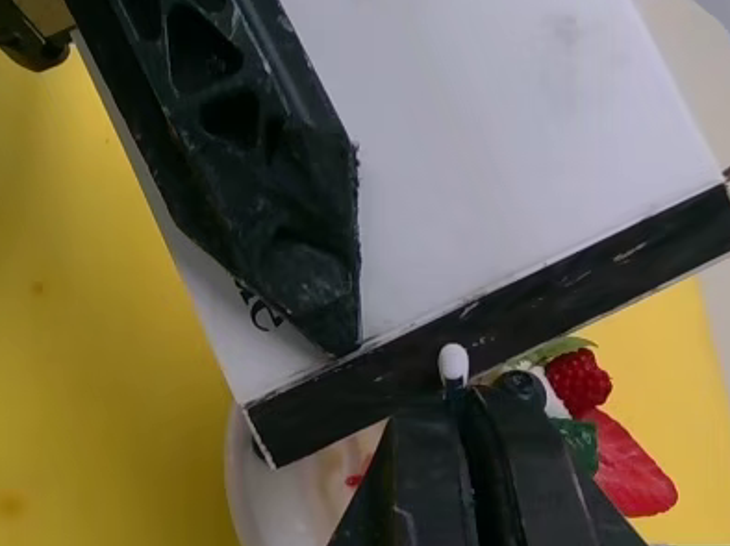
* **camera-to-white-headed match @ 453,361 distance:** 0.107m
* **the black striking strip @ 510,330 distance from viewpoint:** 0.112m
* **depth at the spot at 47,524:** 0.176m
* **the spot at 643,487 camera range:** 0.186m
